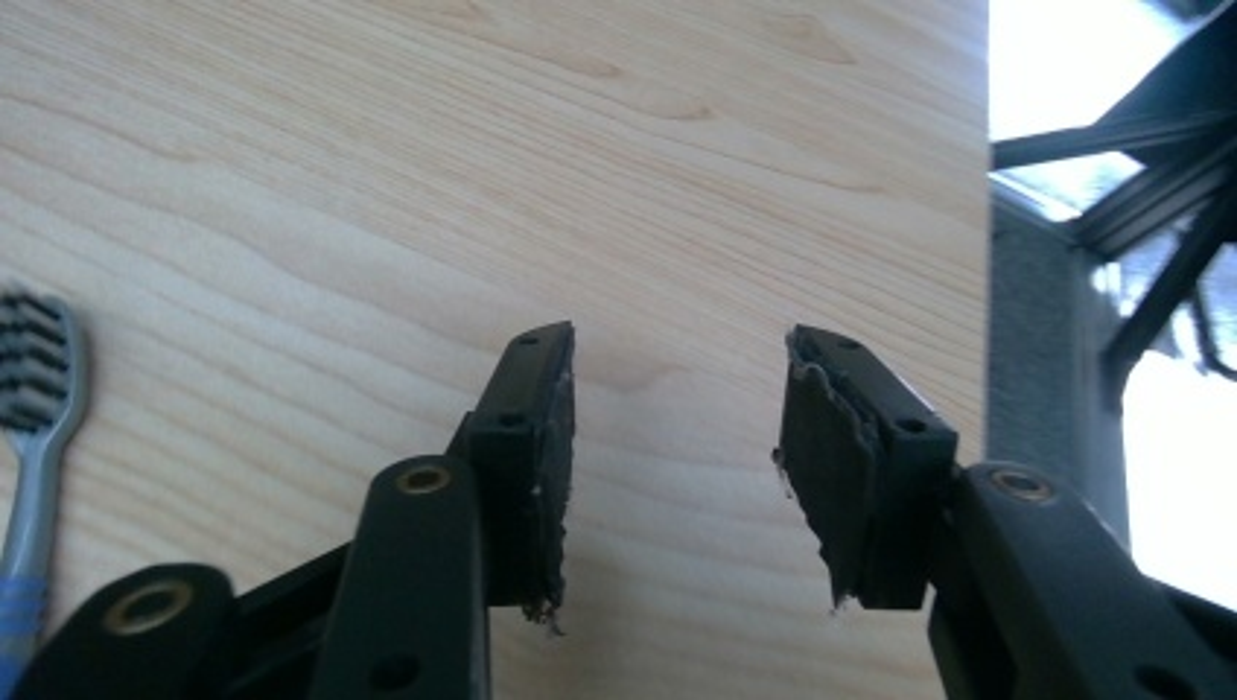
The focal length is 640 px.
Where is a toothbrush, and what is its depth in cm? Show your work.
Location: (39, 331)
Edges: (43, 298), (43, 622)
Size in pixels = 622 − 298 = 324 px
Real size ≈ 6.2 cm
Distance from the camera = focal length × real size / size in pixels = 640 × 6.2 / 324 = 12.2 cm
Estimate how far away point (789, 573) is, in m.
0.15
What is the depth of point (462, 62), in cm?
19.6
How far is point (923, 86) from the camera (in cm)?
24.9
